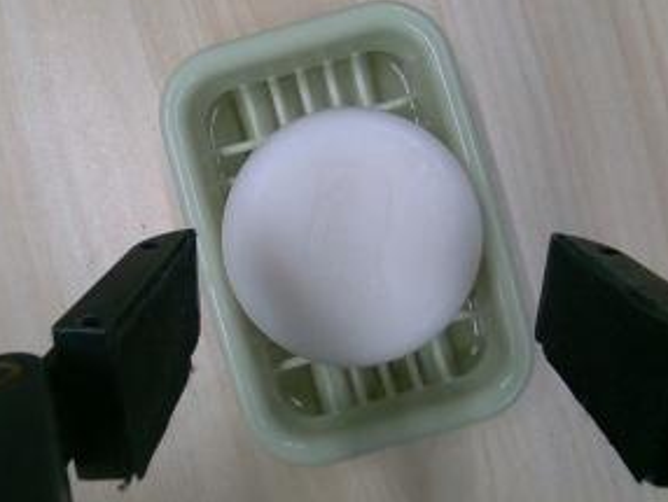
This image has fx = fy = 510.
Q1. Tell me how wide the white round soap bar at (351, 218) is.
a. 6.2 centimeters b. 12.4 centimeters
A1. a

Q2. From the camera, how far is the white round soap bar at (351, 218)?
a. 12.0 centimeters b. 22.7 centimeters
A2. a

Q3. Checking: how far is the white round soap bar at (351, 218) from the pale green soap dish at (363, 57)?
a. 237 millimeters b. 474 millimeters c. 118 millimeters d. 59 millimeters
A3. d

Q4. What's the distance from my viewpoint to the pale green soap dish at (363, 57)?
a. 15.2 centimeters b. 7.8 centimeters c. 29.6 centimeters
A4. a

